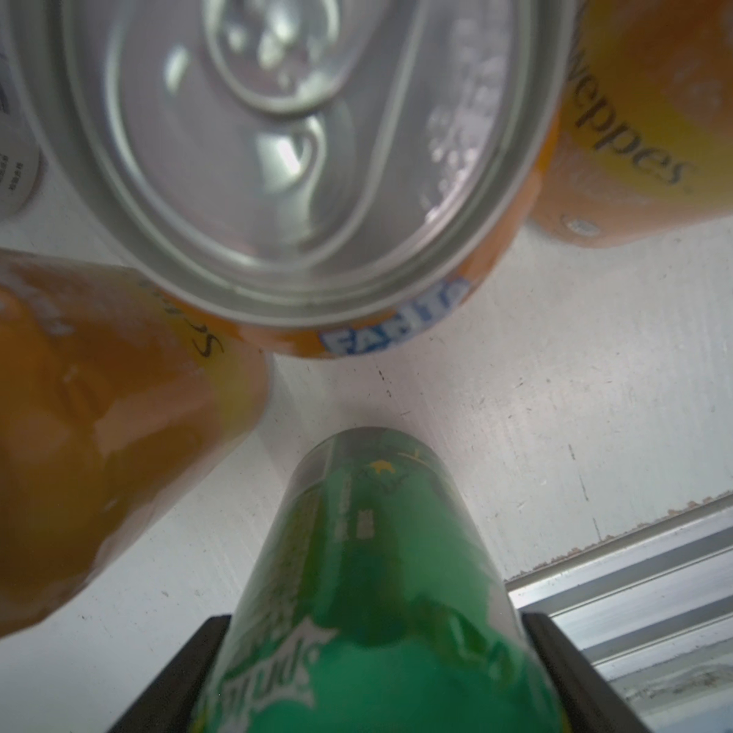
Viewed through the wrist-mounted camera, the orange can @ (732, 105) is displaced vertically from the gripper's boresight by ten centimetres up.
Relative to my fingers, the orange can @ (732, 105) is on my right.
